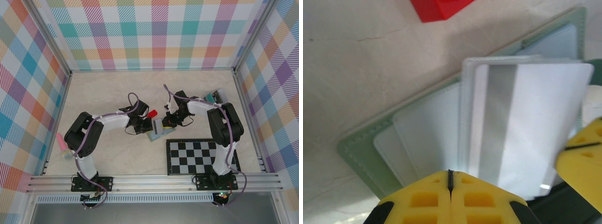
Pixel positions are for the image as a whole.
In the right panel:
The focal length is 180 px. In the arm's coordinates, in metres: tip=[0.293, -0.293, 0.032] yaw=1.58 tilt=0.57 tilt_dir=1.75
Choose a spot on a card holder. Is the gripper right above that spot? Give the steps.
Card holder: at (415, 135)
Spot straight below the gripper: (440, 170)
Offset right in the picture ≈ -0.012 m
Offset up in the picture ≈ 0.024 m
Picture right, in the arm's axes = (cos(yaw), sin(yaw)) = (cos(1.58), sin(1.58)) = (-0.009, 1.000)
Picture up, in the arm's axes = (-sin(yaw), cos(yaw)) = (-1.000, -0.009)
Move = offset right × picture right + offset up × picture up = -0.012 × (-0.009, 1.000) + 0.024 × (-1.000, -0.009) = (-0.024, -0.012) m
Goal = tip + move = (0.293, -0.293) + (-0.024, -0.012) = (0.269, -0.305) m
Distance to move = √((-0.024)² + (-0.012)²) = 0.027 m
Lined up (within 0.02 m)? 0.027 ≥ 0.02, so no
